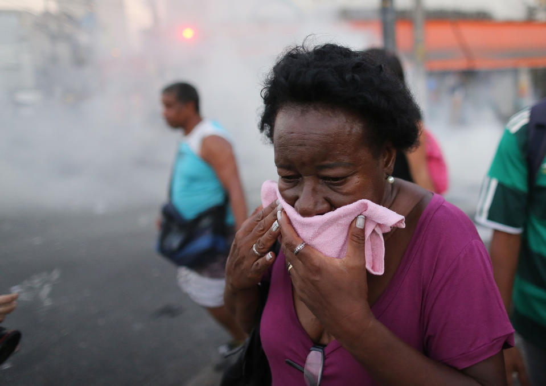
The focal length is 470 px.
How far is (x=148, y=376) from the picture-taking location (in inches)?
134

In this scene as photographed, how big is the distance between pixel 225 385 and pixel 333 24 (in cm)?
996

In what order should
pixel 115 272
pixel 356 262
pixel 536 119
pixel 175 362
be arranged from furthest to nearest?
pixel 115 272, pixel 175 362, pixel 536 119, pixel 356 262

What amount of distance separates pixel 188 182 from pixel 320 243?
2.18 metres

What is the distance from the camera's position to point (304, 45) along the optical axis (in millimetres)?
1445

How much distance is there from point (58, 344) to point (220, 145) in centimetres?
192

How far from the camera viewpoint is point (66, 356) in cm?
338

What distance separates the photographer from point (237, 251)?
1.53m

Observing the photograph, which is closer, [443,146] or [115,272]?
[115,272]

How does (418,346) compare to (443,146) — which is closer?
(418,346)

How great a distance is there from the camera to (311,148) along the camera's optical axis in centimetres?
125

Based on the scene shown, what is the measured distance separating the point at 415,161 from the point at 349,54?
131 cm

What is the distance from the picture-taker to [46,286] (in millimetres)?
4922

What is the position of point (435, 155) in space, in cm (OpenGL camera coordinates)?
(97, 22, -280)

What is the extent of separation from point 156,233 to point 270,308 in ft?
19.1

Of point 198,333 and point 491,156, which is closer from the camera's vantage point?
point 198,333

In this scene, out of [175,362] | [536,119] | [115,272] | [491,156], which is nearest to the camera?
[536,119]

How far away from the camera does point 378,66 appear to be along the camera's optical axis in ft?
4.39

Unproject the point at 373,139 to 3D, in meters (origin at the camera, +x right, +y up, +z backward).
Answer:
(0.28, 0.15, -1.30)

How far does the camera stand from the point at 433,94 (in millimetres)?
15711

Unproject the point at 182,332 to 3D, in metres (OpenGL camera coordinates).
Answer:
(-0.79, -1.22, -4.13)

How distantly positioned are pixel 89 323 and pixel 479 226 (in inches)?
194

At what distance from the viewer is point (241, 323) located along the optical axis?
69.1 inches
